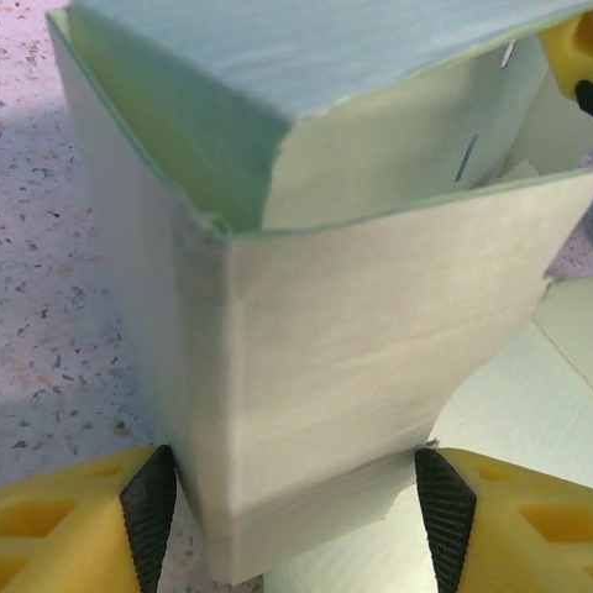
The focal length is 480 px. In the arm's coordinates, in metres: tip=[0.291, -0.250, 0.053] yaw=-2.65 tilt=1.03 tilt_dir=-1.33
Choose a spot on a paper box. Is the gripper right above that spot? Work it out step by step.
Paper box: at (304, 352)
Where the gripper would land: (298, 472)
Offset right in the image ≈ -0.016 m
Offset up in the image ≈ 0.008 m
Image right, in the arm's axes = (cos(yaw), sin(yaw)) = (cos(-2.65), sin(-2.65)) = (-0.882, -0.472)
Image up, in the arm's axes = (-sin(yaw), cos(yaw)) = (0.472, -0.882)
Move = offset right · image right + offset up · image up = -0.016 · (-0.882, -0.472) + 0.008 · (0.472, -0.882) = (0.018, 0.000) m
Goal = tip + move = (0.291, -0.250) + (0.018, 0.000) = (0.309, -0.250) m
Distance to move = √(0.018² + 0.000²) = 0.018 m
Lined up (within 0.02 m)? 0.018 < 0.02, so yes
